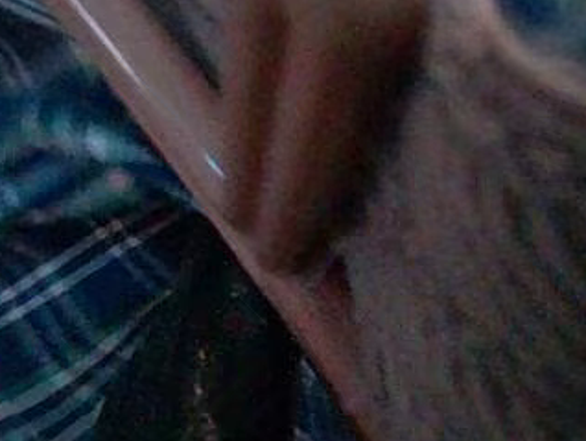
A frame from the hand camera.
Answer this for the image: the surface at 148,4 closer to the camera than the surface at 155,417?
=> No.
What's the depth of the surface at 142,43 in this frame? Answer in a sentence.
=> It's about 80 millimeters away.
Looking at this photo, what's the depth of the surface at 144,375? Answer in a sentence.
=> The camera is 69 millimeters from the surface at 144,375.
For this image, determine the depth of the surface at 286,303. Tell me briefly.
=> Roughly 72 millimeters.
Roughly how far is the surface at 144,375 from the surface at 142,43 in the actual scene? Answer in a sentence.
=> It's about 35 millimeters.
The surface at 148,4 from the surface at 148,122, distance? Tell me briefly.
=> 17 millimeters
